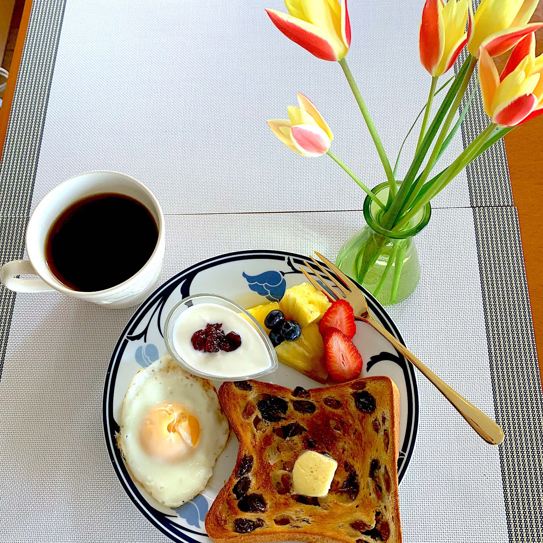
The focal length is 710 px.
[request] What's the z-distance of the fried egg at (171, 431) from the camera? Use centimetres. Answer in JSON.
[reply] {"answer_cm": 50.6}
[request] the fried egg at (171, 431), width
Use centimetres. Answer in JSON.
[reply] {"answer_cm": 8.0}
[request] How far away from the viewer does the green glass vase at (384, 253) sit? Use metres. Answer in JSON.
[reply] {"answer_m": 0.500}
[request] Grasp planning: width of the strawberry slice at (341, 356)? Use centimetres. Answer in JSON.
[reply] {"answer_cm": 2.4}
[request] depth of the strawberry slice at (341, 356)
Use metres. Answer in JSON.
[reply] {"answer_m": 0.504}
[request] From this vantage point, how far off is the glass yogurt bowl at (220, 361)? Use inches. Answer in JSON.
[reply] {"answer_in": 20.2}
